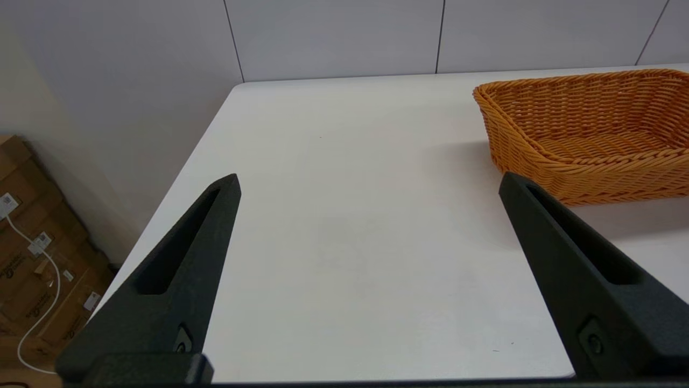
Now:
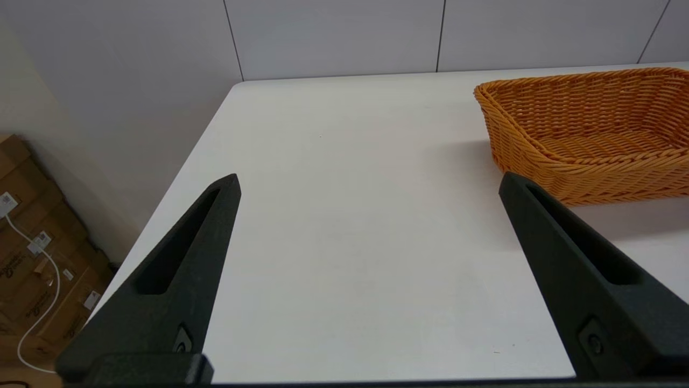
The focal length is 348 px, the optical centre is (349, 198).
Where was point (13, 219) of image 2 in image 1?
[14, 219]
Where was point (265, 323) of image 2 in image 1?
[264, 323]
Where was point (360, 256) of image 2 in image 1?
[360, 256]
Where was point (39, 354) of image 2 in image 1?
[39, 355]
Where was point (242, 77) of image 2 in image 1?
[243, 78]
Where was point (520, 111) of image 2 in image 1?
[519, 112]
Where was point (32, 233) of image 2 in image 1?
[32, 234]
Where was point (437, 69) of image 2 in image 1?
[436, 70]
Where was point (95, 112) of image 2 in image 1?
[95, 114]
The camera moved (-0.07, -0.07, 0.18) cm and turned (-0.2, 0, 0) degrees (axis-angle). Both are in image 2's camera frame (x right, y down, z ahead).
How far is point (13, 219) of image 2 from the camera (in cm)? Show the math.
Match in image 1: (14, 219)
Lens distortion: small
Without the rotation = (14, 219) rotated by (0.2, 0, 0) degrees = (14, 218)
Disparity in x = 14 - 13 = 1 px, too small to triangulate
Depth: about 83.6 cm
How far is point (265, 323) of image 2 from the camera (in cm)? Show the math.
Match in image 1: (264, 323)
Lens distortion: small
Without the rotation = (264, 323) rotated by (0.2, 0, 0) degrees = (264, 322)
Disparity in x = 264 - 265 = -1 px, too small to triangulate
Depth: about 30.3 cm
